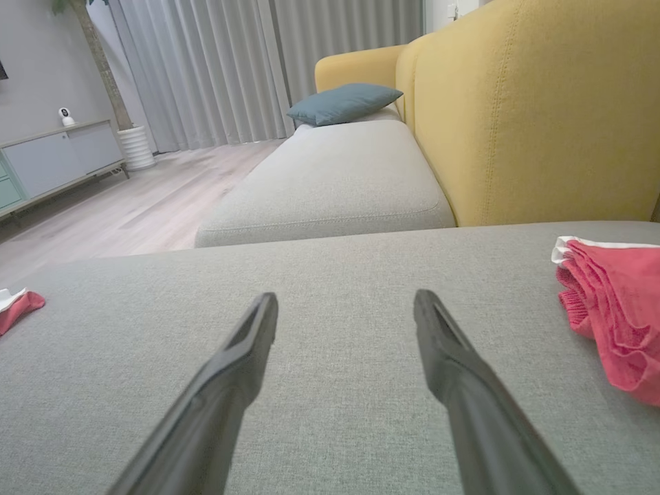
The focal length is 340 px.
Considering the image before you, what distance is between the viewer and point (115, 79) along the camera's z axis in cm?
345.5

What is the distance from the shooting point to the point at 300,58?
3.535m

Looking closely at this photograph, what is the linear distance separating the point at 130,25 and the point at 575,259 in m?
4.536

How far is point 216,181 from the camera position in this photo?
8.175 feet

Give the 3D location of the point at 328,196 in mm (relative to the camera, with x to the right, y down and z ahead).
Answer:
(-3, -107, 733)

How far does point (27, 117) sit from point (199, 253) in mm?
3022

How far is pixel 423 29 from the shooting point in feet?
10.293

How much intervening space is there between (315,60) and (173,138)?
1831mm

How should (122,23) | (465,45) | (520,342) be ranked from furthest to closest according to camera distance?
(122,23), (465,45), (520,342)

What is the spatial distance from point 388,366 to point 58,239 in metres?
2.247

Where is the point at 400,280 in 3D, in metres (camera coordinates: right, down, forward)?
(0.076, 0.035, 0.361)

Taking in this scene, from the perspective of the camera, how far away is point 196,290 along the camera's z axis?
41.0 cm

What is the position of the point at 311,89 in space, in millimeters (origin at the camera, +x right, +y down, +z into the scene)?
(-193, -1624, 3628)

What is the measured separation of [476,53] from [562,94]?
162mm

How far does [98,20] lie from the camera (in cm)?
331.3

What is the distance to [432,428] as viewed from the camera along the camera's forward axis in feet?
0.698

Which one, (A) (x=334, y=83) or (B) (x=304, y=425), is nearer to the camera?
(B) (x=304, y=425)

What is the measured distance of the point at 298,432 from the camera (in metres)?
0.225

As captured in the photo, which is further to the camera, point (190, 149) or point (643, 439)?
point (190, 149)

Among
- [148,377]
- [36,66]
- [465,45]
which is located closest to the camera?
[148,377]

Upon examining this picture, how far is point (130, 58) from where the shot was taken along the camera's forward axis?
3686 mm

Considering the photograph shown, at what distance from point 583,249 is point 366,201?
0.454 metres

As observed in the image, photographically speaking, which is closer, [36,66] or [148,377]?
[148,377]
